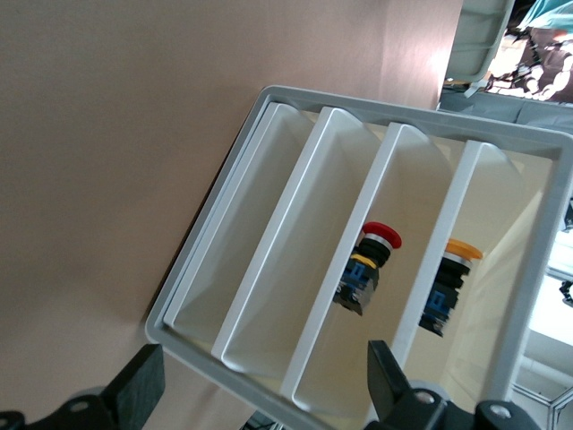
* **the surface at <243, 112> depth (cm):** 36.2
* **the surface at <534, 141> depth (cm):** 26.7
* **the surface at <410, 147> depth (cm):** 32.9
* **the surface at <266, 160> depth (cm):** 38.0
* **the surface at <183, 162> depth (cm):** 31.2
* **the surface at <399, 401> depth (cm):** 10.5
